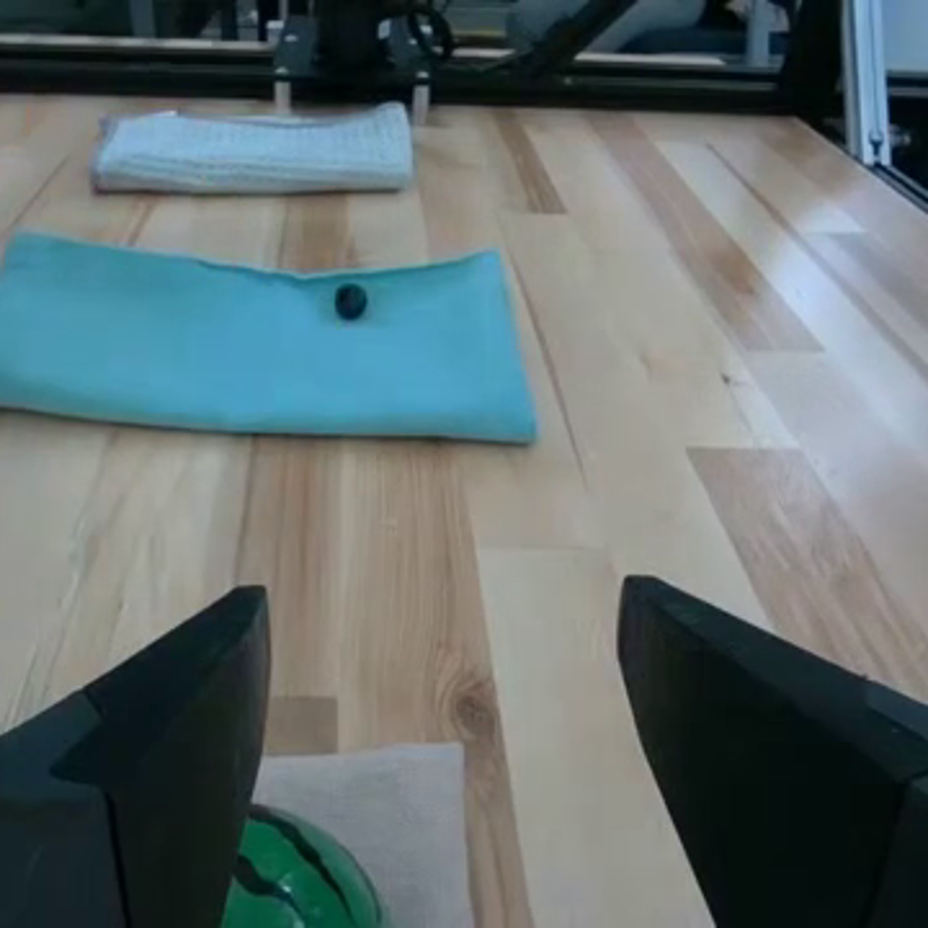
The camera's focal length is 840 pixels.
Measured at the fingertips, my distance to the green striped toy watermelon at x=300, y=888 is 4.8 cm.
